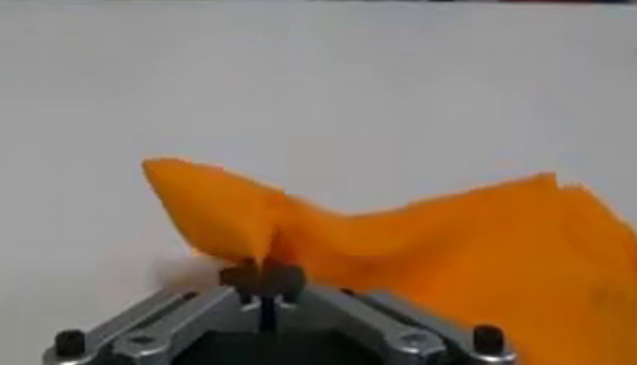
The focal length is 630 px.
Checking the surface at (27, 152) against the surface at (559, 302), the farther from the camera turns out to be the surface at (27, 152).
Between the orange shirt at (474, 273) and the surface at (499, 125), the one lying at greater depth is the surface at (499, 125).
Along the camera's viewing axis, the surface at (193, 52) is 51.0 cm out.
